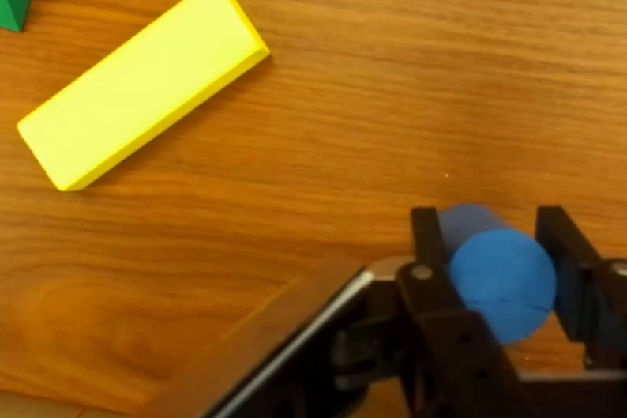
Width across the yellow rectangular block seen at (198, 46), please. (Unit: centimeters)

about 3.2 centimeters

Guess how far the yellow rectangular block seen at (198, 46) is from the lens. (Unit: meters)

about 0.208 meters

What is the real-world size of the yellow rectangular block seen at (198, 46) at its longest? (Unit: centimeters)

about 9.4 centimeters

